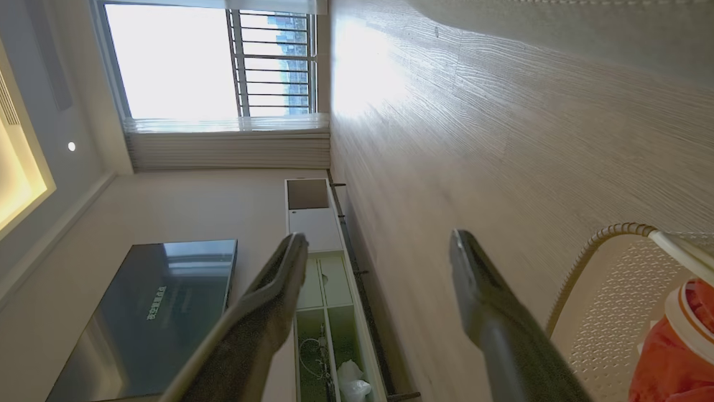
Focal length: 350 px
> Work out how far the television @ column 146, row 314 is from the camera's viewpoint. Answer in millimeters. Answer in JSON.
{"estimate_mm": 1938}
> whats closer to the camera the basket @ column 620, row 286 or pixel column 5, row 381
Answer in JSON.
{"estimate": "basket @ column 620, row 286"}
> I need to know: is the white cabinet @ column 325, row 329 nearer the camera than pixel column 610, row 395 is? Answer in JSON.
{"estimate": false}
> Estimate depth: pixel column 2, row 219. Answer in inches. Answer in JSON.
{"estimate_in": 101.8}
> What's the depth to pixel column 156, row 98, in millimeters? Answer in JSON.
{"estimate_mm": 3407}
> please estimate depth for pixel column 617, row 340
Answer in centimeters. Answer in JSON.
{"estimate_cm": 44.0}
